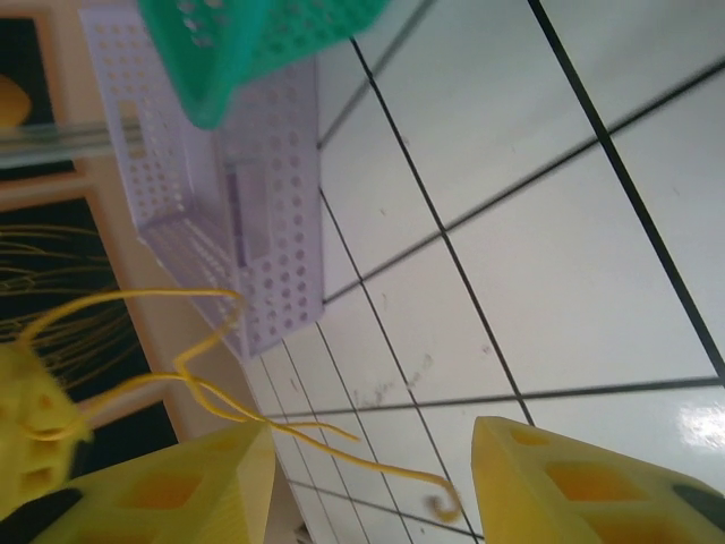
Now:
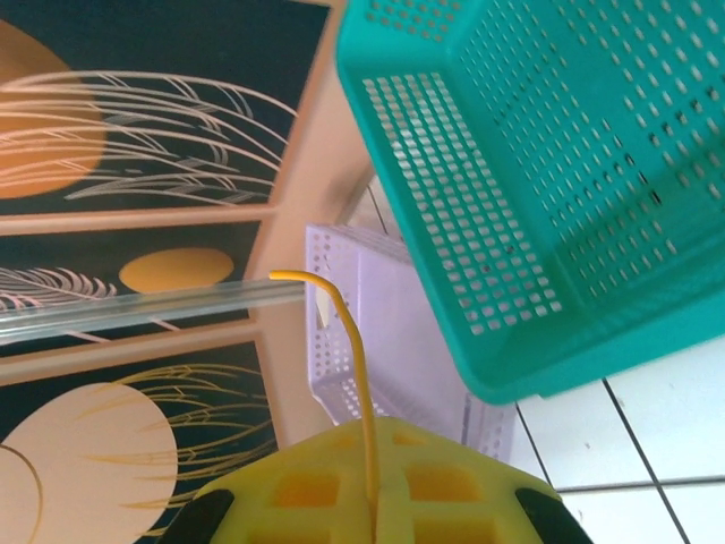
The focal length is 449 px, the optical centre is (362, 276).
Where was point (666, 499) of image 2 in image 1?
[451, 246]
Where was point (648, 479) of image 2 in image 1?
[437, 228]
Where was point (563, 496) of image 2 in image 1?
[369, 283]
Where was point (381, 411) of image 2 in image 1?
[212, 245]
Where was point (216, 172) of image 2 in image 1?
out of view
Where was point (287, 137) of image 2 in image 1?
out of view
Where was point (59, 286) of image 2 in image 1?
out of view
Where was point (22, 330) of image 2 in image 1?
out of view
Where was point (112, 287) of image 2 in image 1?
out of view
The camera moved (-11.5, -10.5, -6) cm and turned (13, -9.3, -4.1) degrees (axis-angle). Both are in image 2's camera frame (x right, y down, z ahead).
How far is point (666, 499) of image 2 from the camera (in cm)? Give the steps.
Same point in image 1: (451, 246)
Lens distortion: small
With the camera's turn undone = (451, 246) rotated by (-13, 9.3, 4.1) degrees = (530, 359)
Parallax in y = 359 − 499 = -140 px
Pixels from centre = 359 − 276 = 83 px
Depth = (focal length × move down − pixels from centre × move ahead) ÷ parallax = (449 × (-10.5) − 83 × (-6)) ÷ (-140) = (-4714.5 − (-498)) ÷ (-140) = -4216.5 ÷ (-140) = 30.1 cm
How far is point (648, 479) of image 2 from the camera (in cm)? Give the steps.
Same point in image 1: (437, 228)
Lens distortion: small
With the camera's turn undone = (437, 228) rotated by (-13, 9.3, 4.1) degrees = (515, 339)
Parallax in y = 339 − 479 = -140 px
Pixels from centre = 339 − 276 = 63 px
Depth = (focal length × move down − pixels from centre × move ahead) ÷ parallax = (449 × (-10.5) − 63 × (-6)) ÷ (-140) = (-4714.5 − (-378)) ÷ (-140) = -4336.5 ÷ (-140) = 31.0 cm
